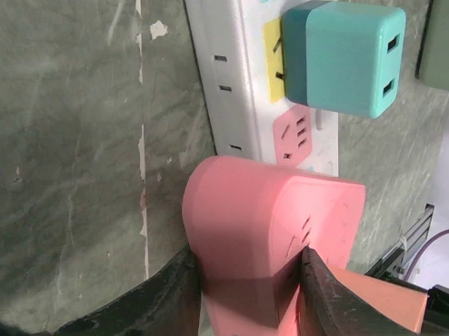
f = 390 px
In the gripper's forward direction, the gap from the tips to the long white power strip seen at <269, 130> measures six centimetres.
Depth-wise, along the approach, the teal plug seen at <342, 36> lies in front of the fingers by seven centimetres.
Measured at the fingertips, my distance to the pink socket block seen at <261, 209> is four centimetres.
Relative to the jaws, the side-to-side position of the teal plug seen at <342, 36> is three centimetres right.
